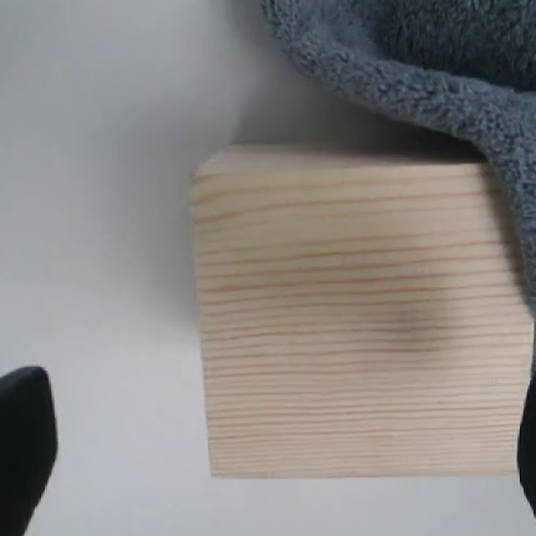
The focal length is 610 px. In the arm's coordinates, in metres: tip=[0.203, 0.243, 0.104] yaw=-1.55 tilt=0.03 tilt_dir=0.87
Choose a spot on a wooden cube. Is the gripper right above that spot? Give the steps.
Wooden cube: at (362, 327)
Spot straight below the gripper: (287, 368)
Offset right in the picture ≈ 0.018 m
Offset up in the picture ≈ 0.012 m
Picture right, in the arm's axes = (cos(yaw), sin(yaw)) = (cos(-1.55), sin(-1.55)) = (0.021, -1.000)
Picture up, in the arm's axes = (-sin(yaw), cos(yaw)) = (1.000, 0.021)
Move = offset right * picture right + offset up * picture up = 0.018 * (0.021, -1.000) + 0.012 * (1.000, 0.021) = (0.012, -0.018) m
Target = tip + move = (0.203, 0.243) + (0.012, -0.018) = (0.215, 0.225) m
Length of the move = sqrt(0.012^2 + (-0.018)^2) = 0.022 m
Lined up (within 0.02 m)? 0.022 >= 0.02, so no
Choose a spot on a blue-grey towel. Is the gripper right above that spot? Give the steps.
Blue-grey towel: at (529, 100)
Spot straight below the gripper: (287, 368)
Offset right in the picture ≈ 0.052 m
Offset up in the picture ≈ 0.064 m
Picture right, in the arm's axes = (cos(yaw), sin(yaw)) = (cos(-1.55), sin(-1.55)) = (0.021, -1.000)
Picture up, in the arm's axes = (-sin(yaw), cos(yaw)) = (1.000, 0.021)
Move = offset right * picture right + offset up * picture up = 0.052 * (0.021, -1.000) + 0.064 * (1.000, 0.021) = (0.065, -0.051) m
Target = tip + move = (0.203, 0.243) + (0.065, -0.051) = (0.268, 0.192) m
Length of the move = sqrt(0.065^2 + (-0.051)^2) = 0.083 m
Lined up (within 0.02 m)? 0.083 >= 0.02, so no
